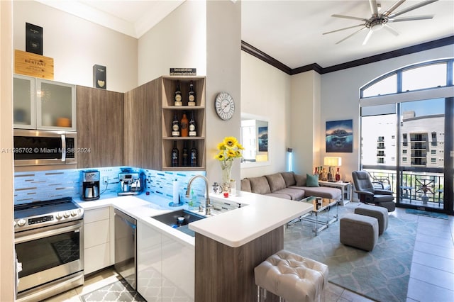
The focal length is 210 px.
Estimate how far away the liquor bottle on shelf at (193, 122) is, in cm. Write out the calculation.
Endpoints: (192, 111), (192, 136)
Actual size ~ 26.7 cm
Size in pixels = 136 - 111 = 25 px
Distance = focal length * actual size / size in pixels = 210 * 26.7 / 25 = 224.3 cm
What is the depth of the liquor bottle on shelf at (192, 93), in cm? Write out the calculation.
Endpoints: (191, 81), (191, 106)
Actual size ~ 26.4 cm
Size in pixels = 106 - 81 = 25 px
Distance = focal length * actual size / size in pixels = 210 * 26.4 / 25 = 221.8 cm
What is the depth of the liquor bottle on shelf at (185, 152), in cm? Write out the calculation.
Endpoints: (185, 141), (185, 166)
Actual size ~ 28.9 cm
Size in pixels = 166 - 141 = 25 px
Distance = focal length * actual size / size in pixels = 210 * 28.9 / 25 = 242.8 cm
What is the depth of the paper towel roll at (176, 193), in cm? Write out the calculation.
Endpoints: (175, 179), (175, 204)
Actual size ~ 28.6 cm
Size in pixels = 204 - 179 = 25 px
Distance = focal length * actual size / size in pixels = 210 * 28.6 / 25 = 240.2 cm
